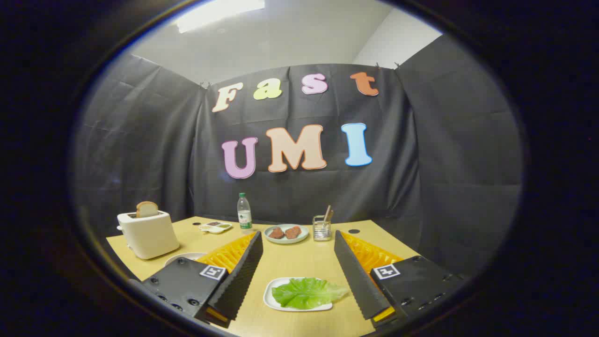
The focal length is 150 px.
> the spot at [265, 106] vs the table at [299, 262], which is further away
The spot at [265, 106].
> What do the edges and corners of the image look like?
Black, with a rounded fisheye border
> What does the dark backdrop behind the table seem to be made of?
It seems to be made of black fabric.
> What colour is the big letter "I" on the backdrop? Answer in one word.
Blue
